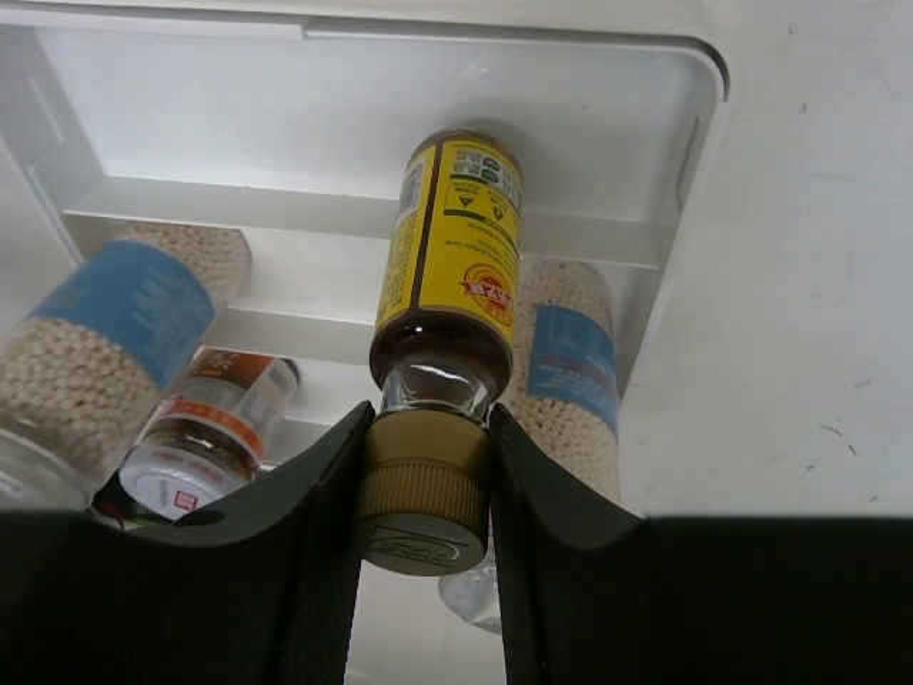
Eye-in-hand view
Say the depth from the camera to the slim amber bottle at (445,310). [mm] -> 147 mm
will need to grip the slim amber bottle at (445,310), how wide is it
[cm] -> 3.8 cm
